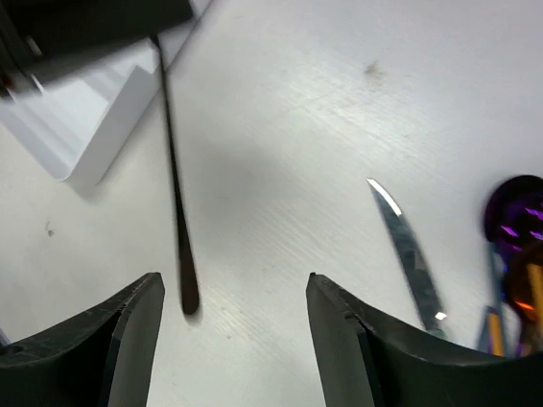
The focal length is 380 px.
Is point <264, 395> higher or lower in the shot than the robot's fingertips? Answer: Lower.
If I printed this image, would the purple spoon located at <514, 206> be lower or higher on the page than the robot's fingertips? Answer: Higher.
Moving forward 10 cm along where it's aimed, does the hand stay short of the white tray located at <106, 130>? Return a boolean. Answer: True
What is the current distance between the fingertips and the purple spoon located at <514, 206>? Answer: 20.1 cm.
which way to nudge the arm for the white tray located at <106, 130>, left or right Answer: Left.
